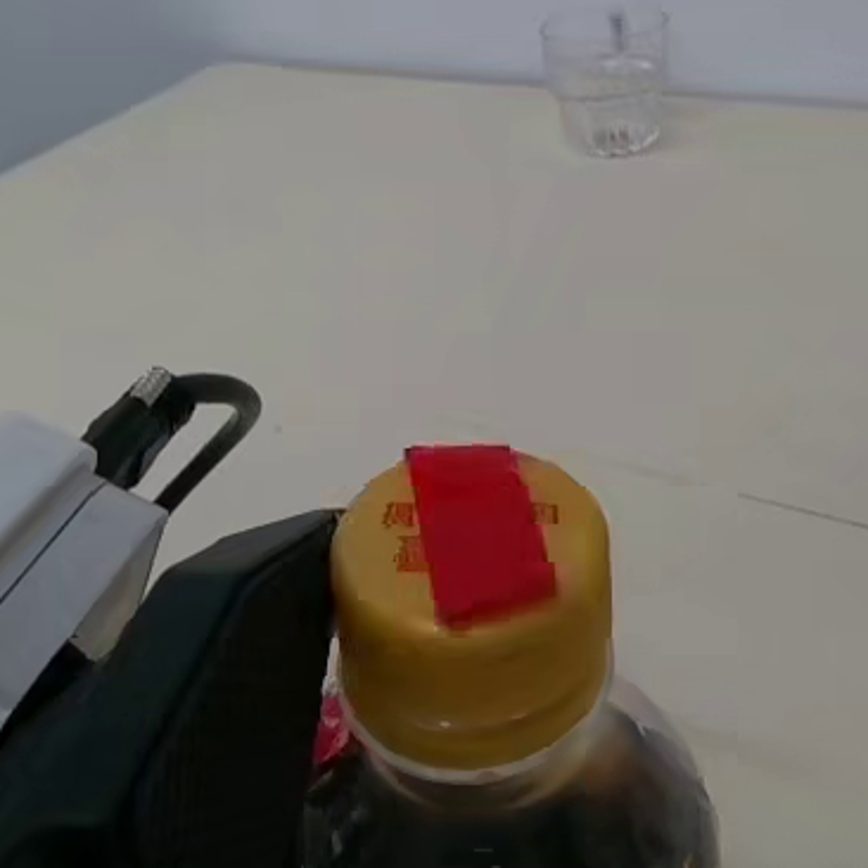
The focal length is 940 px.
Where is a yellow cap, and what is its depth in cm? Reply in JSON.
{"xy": [482, 696], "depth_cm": 8.4}
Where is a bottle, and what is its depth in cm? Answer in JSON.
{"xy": [508, 828], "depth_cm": 10.0}
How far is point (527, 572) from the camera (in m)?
0.085
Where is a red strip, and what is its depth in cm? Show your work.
Pixel: (482, 541)
Endpoints: (424, 540), (533, 517)
Size in pixels = sqrt((533 - 424)^2 + (540 - 517)^2) = 111 px
Real size: about 1.1 cm
Distance from the camera = focal length * real size / size in pixels = 940 * 1.1 / 111 = 9.3 cm
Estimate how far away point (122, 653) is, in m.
0.067
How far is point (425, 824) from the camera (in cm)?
10.0
